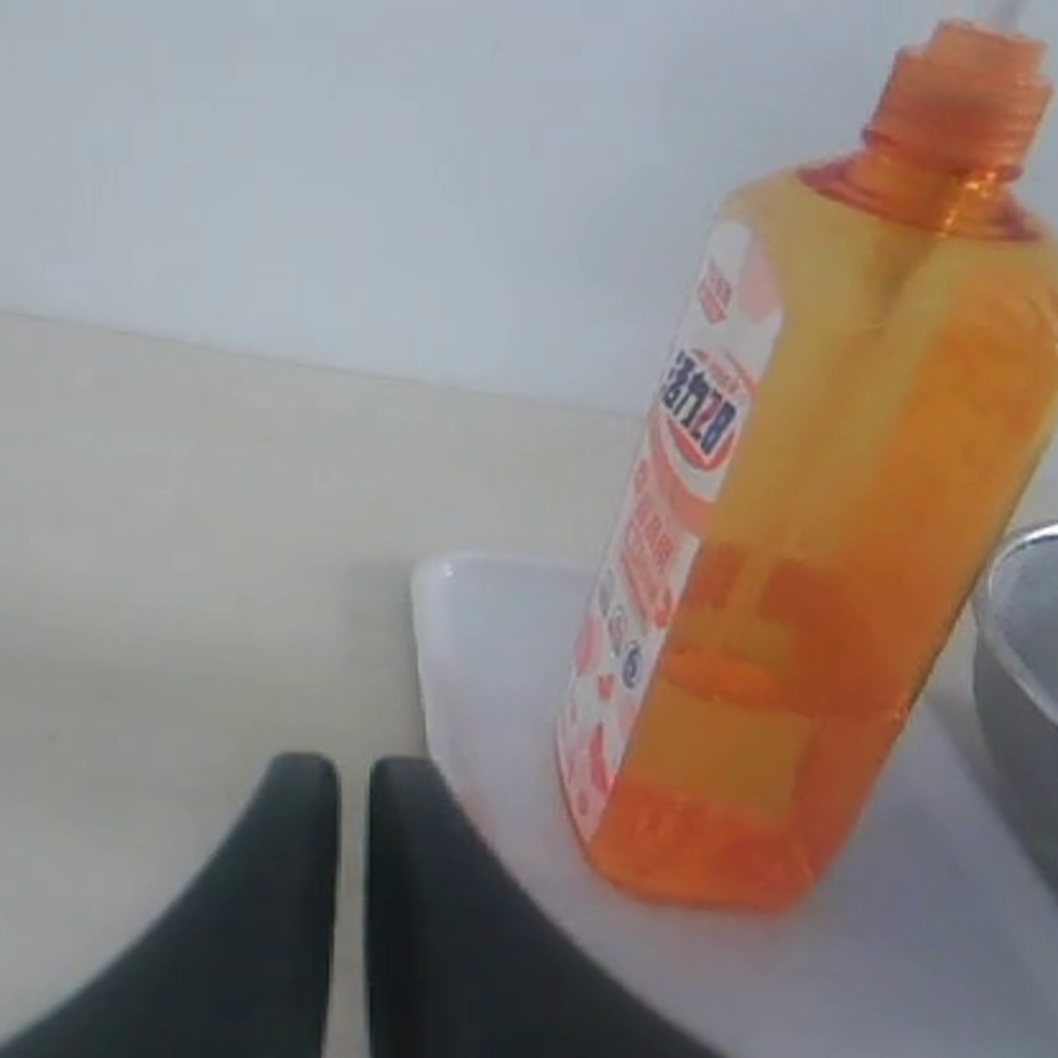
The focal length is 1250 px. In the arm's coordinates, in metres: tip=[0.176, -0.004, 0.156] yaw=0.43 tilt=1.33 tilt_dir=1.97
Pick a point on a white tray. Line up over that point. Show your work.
White tray: at (1003, 1033)
Spot straight below the gripper: below the picture
Error right in the picture ~ 0.200 m
Error up in the picture ~ 0.133 m
Picture right, in the arm's axes = (cos(yaw), sin(yaw)) = (cos(0.43), sin(0.43)) = (0.909, 0.417)
Picture up, in the arm's axes = (-sin(yaw), cos(yaw)) = (-0.417, 0.909)
Move = error right * picture right + error up * picture up = 0.200 * (0.909, 0.417) + 0.133 * (-0.417, 0.909) = (0.126, 0.204) m
Goal = tip + move = (0.176, -0.004) + (0.126, 0.204) = (0.302, 0.200) m
Distance to move = sqrt(0.126**2 + 0.204**2) = 0.240 m
Lined up to begin with (within 0.02 m)? 0.240 >= 0.02, so no
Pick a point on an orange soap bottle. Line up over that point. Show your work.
Orange soap bottle: at (824, 511)
Spot straight below the gripper: below the picture
Error right in the picture ~ 0.111 m
Error up in the picture ~ 0.168 m
Picture right, in the arm's axes = (cos(yaw), sin(yaw)) = (cos(0.43), sin(0.43)) = (0.909, 0.417)
Picture up, in the arm's axes = (-sin(yaw), cos(yaw)) = (-0.417, 0.909)
Move = error right * picture right + error up * picture up = 0.111 * (0.909, 0.417) + 0.168 * (-0.417, 0.909) = (0.031, 0.199) m
Goal = tip + move = (0.176, -0.004) + (0.031, 0.199) = (0.207, 0.195) m
Distance to move = sqrt(0.031**2 + 0.199**2) = 0.201 m
Lined up to begin with (within 0.02 m)? 0.201 >= 0.02, so no
